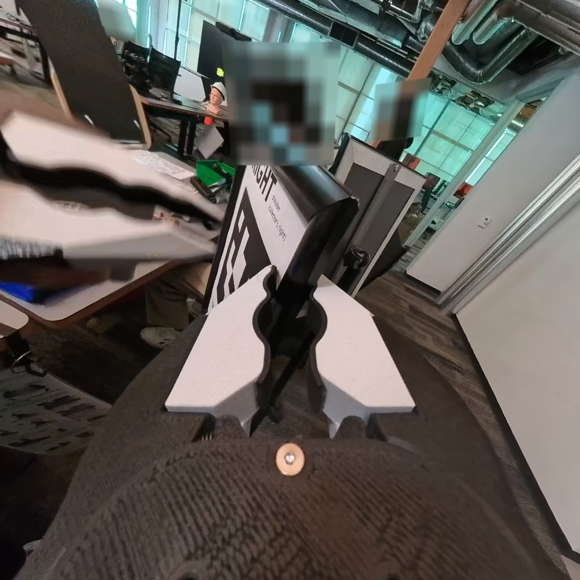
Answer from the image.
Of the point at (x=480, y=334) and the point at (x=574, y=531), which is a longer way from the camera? The point at (x=480, y=334).
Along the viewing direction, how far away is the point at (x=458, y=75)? 3.58m.
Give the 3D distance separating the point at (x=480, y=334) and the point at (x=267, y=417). 2.52m.
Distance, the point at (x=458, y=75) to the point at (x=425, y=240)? 2.48m.
